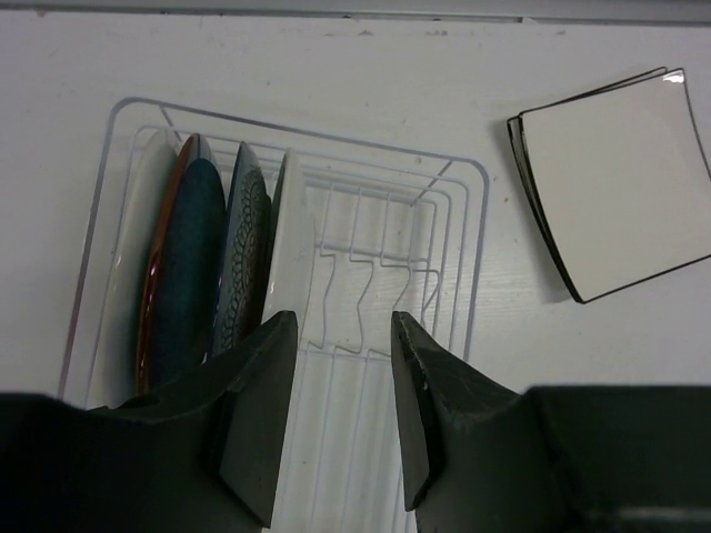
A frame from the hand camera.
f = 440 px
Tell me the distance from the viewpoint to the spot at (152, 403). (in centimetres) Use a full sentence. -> The camera's distance to the spot at (152, 403) comes out to 7.2 cm.
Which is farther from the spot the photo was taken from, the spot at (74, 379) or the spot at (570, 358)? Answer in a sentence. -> Of the spot at (74, 379) and the spot at (570, 358), the one farther from the camera is the spot at (570, 358).
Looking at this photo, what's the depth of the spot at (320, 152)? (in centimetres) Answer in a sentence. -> The distance from the camera to the spot at (320, 152) is 46.0 cm.
